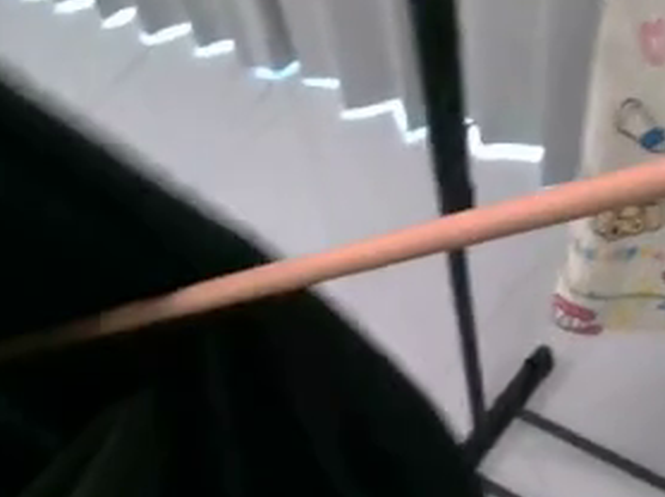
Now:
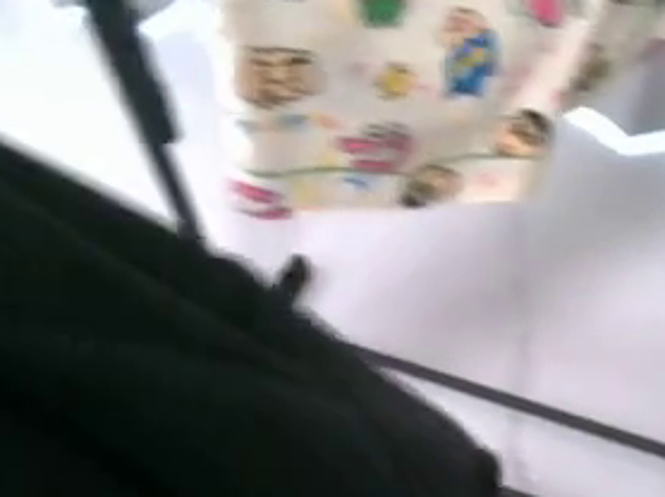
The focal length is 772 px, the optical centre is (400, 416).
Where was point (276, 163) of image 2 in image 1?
[603, 288]
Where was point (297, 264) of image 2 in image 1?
[543, 353]
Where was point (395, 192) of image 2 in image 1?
out of view
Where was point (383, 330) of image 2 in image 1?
[615, 431]
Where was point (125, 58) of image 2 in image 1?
[449, 164]
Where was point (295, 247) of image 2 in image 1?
[541, 338]
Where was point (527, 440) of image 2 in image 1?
out of view
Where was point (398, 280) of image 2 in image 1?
[638, 385]
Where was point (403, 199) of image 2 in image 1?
out of view
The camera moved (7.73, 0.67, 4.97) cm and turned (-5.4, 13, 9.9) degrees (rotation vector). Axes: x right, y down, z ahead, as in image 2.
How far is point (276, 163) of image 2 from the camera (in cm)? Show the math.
In image 1: (603, 288)
Lens distortion: small
Without the rotation = (603, 288) rotated by (5.4, -13, -9.9) degrees = (396, 199)
Parallax in x = 396 − 276 = 120 px
Pixels from centre = 396 − 400 = -4 px
Depth = (focal length × move right − pixels from centre × move ahead) / parallax = (772 × 7.73 − (-4) × 4.97) / 120 = (5967.56 − (-19.88)) / 120 = 5987.44 / 120 = 49.9 cm
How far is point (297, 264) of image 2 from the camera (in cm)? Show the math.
In image 1: (543, 353)
Lens distortion: small
Without the rotation = (543, 353) rotated by (5.4, -13, -9.9) degrees = (348, 272)
Parallax in x = 348 − 297 = 51 px
Pixels from centre = 348 − 400 = -52 px
Depth = (focal length × move right − pixels from centre × move ahead) / parallax = (772 × 7.73 − (-52) × 4.97) / 51 = (5967.56 − (-258.44)) / 51 = 6226 / 51 = 122.1 cm
